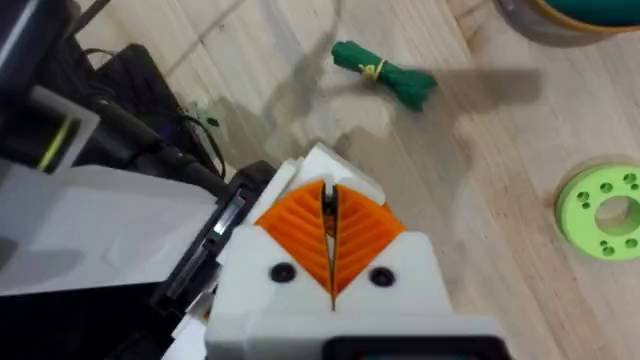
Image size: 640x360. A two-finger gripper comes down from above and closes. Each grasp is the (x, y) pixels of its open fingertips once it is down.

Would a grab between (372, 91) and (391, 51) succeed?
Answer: Yes

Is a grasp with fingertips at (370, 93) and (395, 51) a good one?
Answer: Yes

